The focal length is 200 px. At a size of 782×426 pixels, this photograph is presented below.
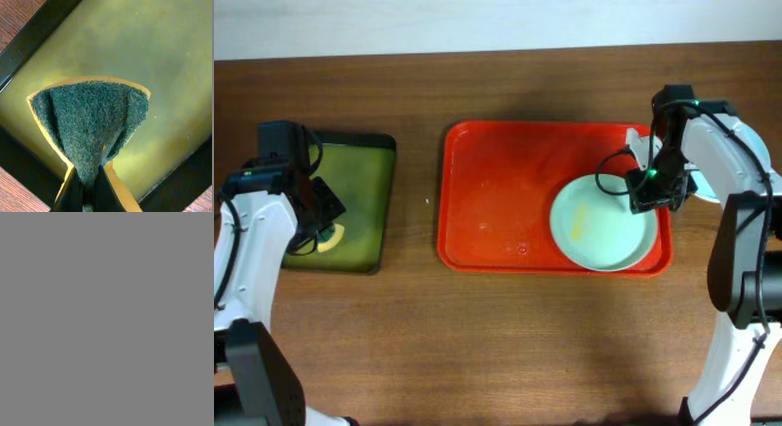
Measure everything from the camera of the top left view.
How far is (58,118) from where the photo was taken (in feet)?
0.29

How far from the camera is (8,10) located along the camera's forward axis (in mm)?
171

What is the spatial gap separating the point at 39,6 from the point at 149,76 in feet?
0.39

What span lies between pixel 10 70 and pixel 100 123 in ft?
0.38

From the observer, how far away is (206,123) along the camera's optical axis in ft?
0.66

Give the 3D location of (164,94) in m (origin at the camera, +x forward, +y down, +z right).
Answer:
(0.192, -0.011, 0.055)

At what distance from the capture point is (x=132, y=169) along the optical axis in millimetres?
200

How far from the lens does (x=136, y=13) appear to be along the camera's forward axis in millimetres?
179

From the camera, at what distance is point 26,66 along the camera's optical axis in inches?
6.90

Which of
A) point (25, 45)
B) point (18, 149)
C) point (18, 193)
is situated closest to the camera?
point (25, 45)

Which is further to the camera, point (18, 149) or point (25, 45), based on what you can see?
point (18, 149)

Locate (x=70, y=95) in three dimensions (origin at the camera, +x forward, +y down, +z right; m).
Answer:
(0.089, -0.005, -0.016)

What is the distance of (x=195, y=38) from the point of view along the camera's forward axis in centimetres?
18.7

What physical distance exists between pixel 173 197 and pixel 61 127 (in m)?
0.14

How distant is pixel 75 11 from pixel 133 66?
71 millimetres

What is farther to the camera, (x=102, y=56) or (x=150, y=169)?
(x=150, y=169)

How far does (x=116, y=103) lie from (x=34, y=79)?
0.374 ft

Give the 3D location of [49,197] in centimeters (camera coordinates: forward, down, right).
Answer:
(16.4, 7.7, -4.7)

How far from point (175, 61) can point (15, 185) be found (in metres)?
0.20

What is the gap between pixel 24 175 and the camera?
160 mm

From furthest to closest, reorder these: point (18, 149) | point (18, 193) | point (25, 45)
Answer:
1. point (18, 193)
2. point (18, 149)
3. point (25, 45)

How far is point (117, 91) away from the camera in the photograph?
0.302 ft

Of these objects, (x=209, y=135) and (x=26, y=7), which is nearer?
(x=26, y=7)
